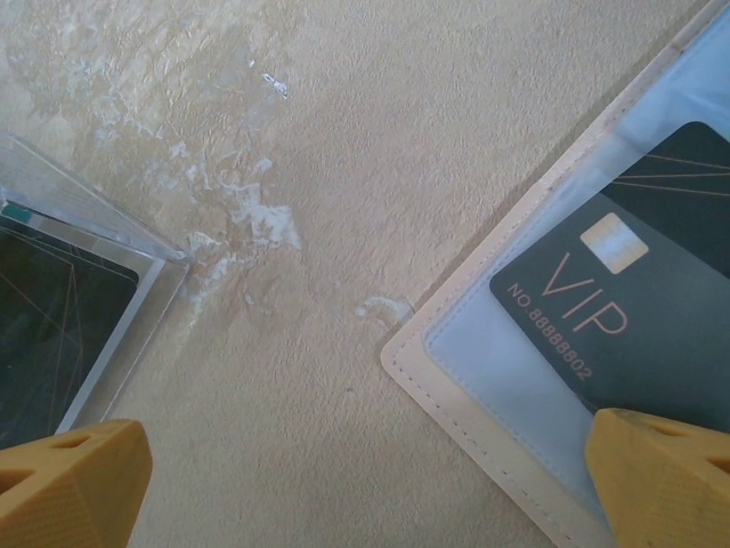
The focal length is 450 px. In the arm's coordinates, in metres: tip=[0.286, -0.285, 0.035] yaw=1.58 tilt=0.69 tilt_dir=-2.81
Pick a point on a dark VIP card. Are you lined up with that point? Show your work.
Dark VIP card: pixel (622, 309)
Spot straight below the gripper: (383, 421)
Offset right in the picture ≈ 0.054 m
Offset up in the picture ≈ 0.026 m
Picture right, in the arm's axes = (cos(yaw), sin(yaw)) = (cos(1.58), sin(1.58)) = (-0.009, 1.000)
Picture up, in the arm's axes = (-sin(yaw), cos(yaw)) = (-1.000, -0.009)
Move = offset right * picture right + offset up * picture up = 0.054 * (-0.009, 1.000) + 0.026 * (-1.000, -0.009) = (-0.026, 0.054) m
New position = tip + move = (0.286, -0.285) + (-0.026, 0.054) = (0.260, -0.231) m
Distance to move = sqrt((-0.026)^2 + 0.054^2) = 0.060 m
Lined up (within 0.02 m)? 0.060 >= 0.02, so no
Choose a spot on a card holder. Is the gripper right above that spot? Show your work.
Card holder: pixel (479, 354)
Spot straight below the gripper: (383, 421)
Offset right in the picture ≈ 0.025 m
Offset up in the picture ≈ 0.017 m
Picture right, in the arm's axes = (cos(yaw), sin(yaw)) = (cos(1.58), sin(1.58)) = (-0.009, 1.000)
Picture up, in the arm's axes = (-sin(yaw), cos(yaw)) = (-1.000, -0.009)
Move = offset right * picture right + offset up * picture up = 0.025 * (-0.009, 1.000) + 0.017 * (-1.000, -0.009) = (-0.017, 0.025) m
New position = tip + move = (0.286, -0.285) + (-0.017, 0.025) = (0.269, -0.260) m
Distance to move = sqrt((-0.017)^2 + 0.025^2) = 0.030 m
Lined up (within 0.02 m)? 0.030 >= 0.02, so no
